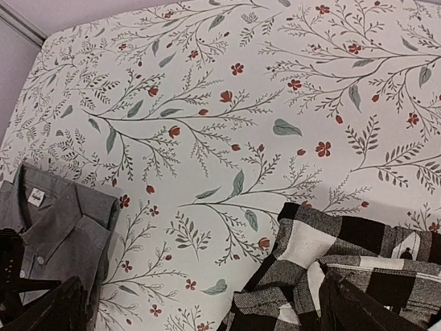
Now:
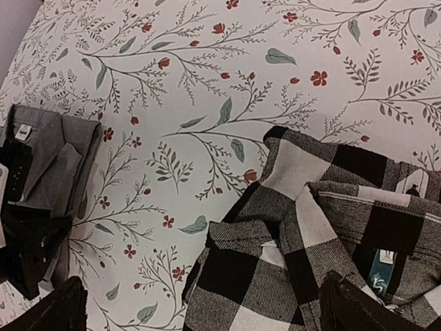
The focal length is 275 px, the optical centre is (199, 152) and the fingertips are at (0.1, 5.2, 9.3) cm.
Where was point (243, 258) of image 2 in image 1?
[264, 319]
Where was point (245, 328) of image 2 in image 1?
out of view
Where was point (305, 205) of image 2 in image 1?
[315, 277]
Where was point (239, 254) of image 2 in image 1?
[260, 316]
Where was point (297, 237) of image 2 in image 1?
[309, 302]
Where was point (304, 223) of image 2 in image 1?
[315, 291]
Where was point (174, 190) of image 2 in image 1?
[194, 256]
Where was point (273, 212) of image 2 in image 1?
[287, 278]
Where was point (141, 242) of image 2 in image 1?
[166, 302]
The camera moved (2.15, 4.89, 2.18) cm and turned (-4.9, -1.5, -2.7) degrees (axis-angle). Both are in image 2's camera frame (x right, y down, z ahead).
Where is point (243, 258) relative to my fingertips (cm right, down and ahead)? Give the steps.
Same point in image 1: (264, 319)
Lens distortion: too large to triangulate
Depth by eye ≈ 18.1 cm
Right of the camera ≈ 3.1 cm
Down from the camera ≈ 7.4 cm
Offset = (right, down, depth) − fingertips = (3.1, 7.4, 18.1) − (0.1, 5.2, 9.3) = (3.0, 2.2, 8.8) cm
If I closed now, would that point be between the fingertips? no
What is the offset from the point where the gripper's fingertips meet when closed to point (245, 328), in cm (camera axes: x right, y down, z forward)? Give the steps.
Same point in image 1: out of view, so can't triangulate
Depth by eye ≈ 16.1 cm
Right of the camera ≈ 3.2 cm
Down from the camera ≈ 12.1 cm
Offset = (right, down, depth) − fingertips = (3.2, 12.1, 16.1) − (0.1, 5.2, 9.3) = (3.1, 6.9, 6.8) cm
If I closed now, would that point be between the fingertips? no
